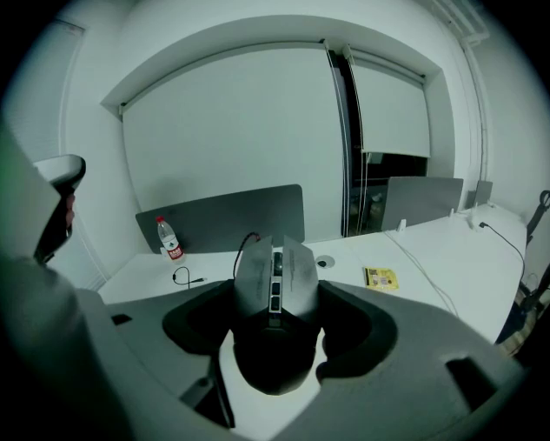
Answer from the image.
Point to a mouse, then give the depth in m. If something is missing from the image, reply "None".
(273, 277), 0.100 m

